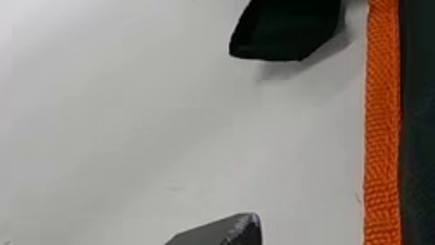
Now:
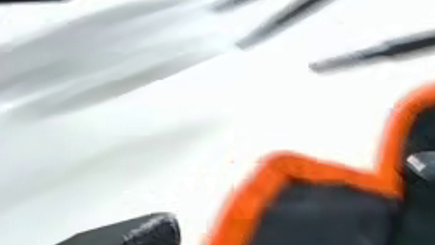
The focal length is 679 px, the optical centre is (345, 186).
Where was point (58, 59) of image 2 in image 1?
out of view
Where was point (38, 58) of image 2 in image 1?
out of view
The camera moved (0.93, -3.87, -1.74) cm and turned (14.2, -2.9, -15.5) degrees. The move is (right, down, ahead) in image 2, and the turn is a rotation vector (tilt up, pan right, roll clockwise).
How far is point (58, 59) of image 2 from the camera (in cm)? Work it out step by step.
Same point in image 1: out of view, so can't triangulate
Estimated depth ≈ 39.7 cm
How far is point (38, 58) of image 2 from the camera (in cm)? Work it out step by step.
Same point in image 1: out of view, so can't triangulate
Estimated depth ≈ 40.4 cm
